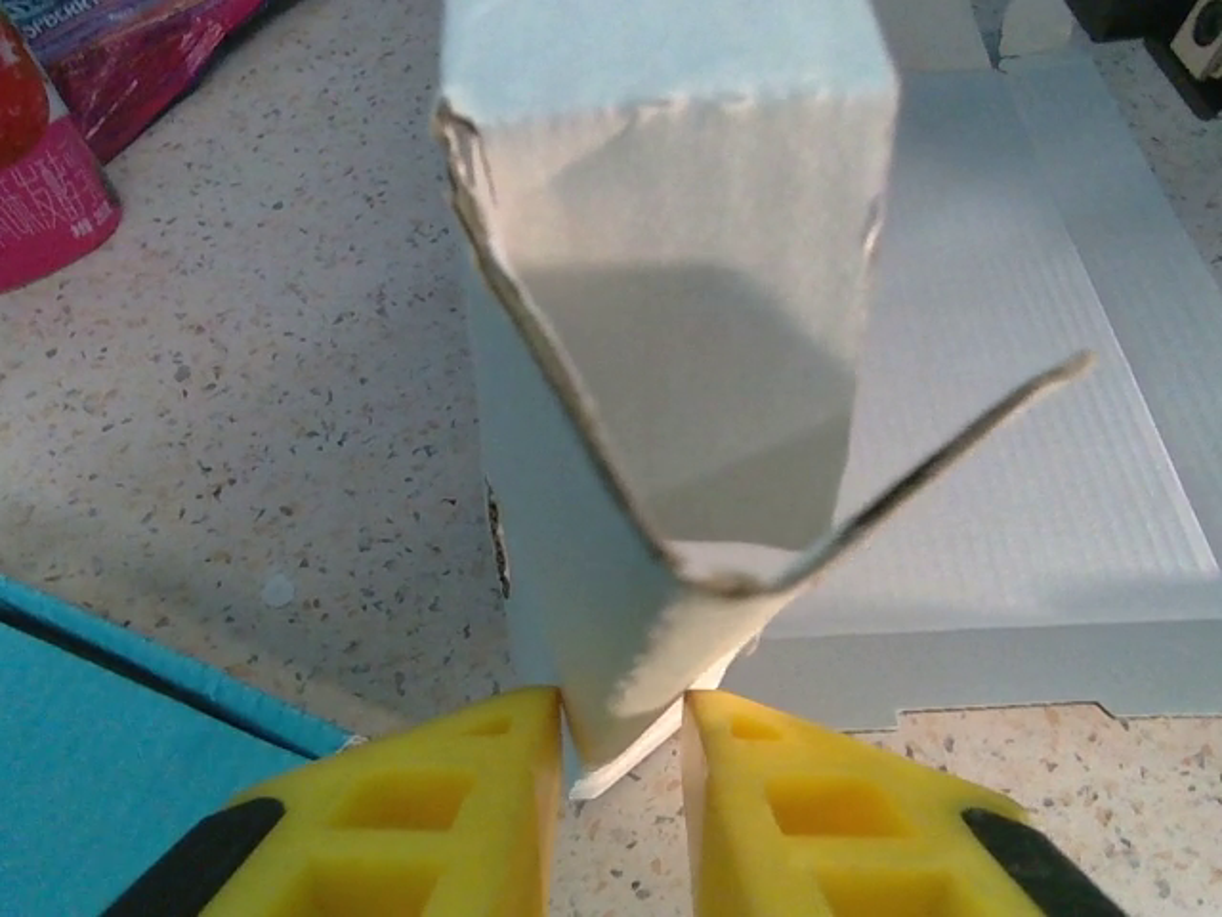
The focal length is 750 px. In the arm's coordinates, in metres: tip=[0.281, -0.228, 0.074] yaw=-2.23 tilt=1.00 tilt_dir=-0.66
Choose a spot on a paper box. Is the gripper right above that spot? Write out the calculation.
Paper box: at (669, 289)
Spot straight below the gripper: (621, 730)
Offset right in the picture ≈ 0.003 m
Offset up in the picture ≈ 0.020 m
Picture right, in the arm's axes = (cos(yaw), sin(yaw)) = (cos(-2.23), sin(-2.23)) = (-0.612, -0.790)
Picture up, in the arm's axes = (-sin(yaw), cos(yaw)) = (0.790, -0.612)
Move = offset right × picture right + offset up × picture up = 0.003 × (-0.612, -0.790) + 0.020 × (0.790, -0.612) = (0.014, -0.015) m
Target = tip + move = (0.281, -0.228) + (0.014, -0.015) = (0.295, -0.243) m
Distance to move = √(0.014² + (-0.015)²) = 0.021 m
Lined up (within 0.02 m)? 0.021 ≥ 0.02, so no
